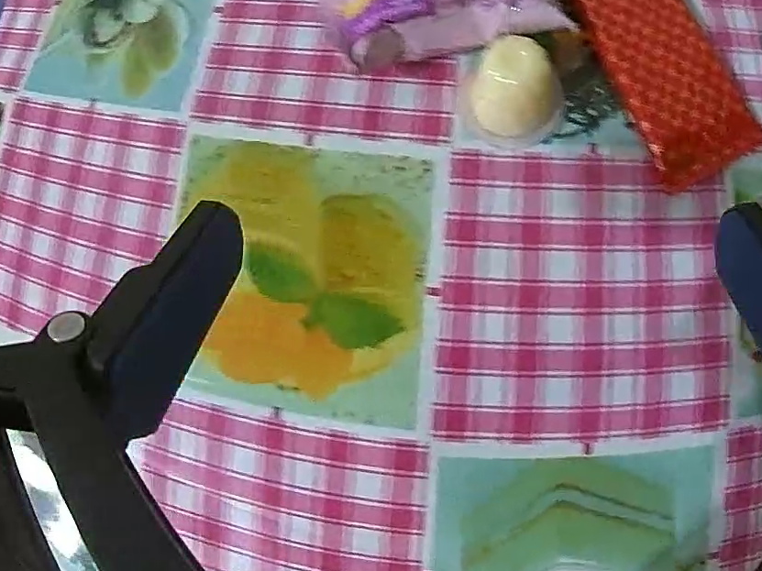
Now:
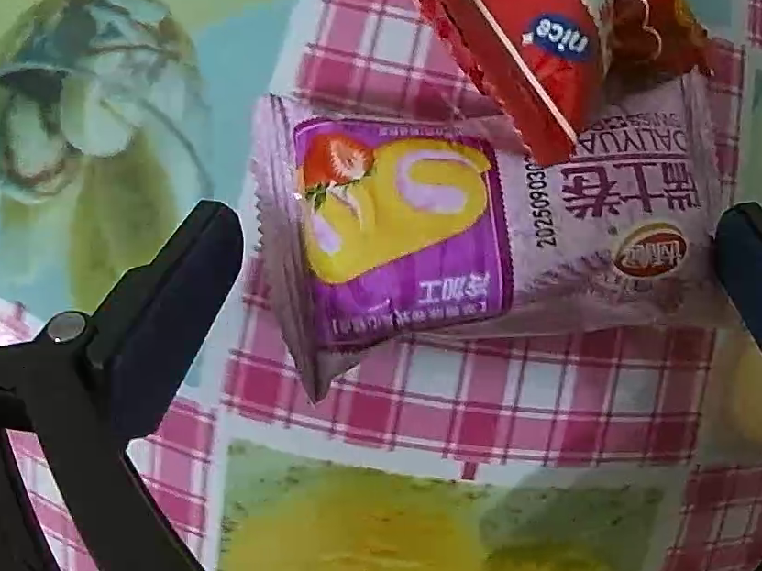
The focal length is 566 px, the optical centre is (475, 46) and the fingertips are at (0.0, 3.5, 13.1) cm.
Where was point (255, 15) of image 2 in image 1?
out of view
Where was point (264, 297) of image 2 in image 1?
[217, 63]
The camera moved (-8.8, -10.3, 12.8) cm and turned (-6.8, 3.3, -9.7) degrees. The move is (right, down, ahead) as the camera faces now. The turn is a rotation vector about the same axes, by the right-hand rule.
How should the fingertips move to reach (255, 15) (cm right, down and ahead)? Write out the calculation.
Same point in image 1: out of view, so can't triangulate
Depth ≈ 14.0 cm
Right of the camera ≈ -5.8 cm
Down from the camera ≈ -0.8 cm
From the fingertips = (right, down, depth) - fingertips = (-5.8, -0.8, 14.0) - (0.0, 3.5, 13.1) = (-5.8, -4.3, 0.9) cm
Between the fingers? no
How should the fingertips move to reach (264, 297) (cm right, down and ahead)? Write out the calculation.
Same point in image 1: (217, 63)
Lens distortion: too large to triangulate
Depth ≈ 11.7 cm
Right of the camera ≈ -5.0 cm
Down from the camera ≈ 5.9 cm
From the fingertips = (right, down, depth) - fingertips = (-5.0, 5.9, 11.7) - (0.0, 3.5, 13.1) = (-5.0, 2.4, -1.4) cm
Between the fingers? no
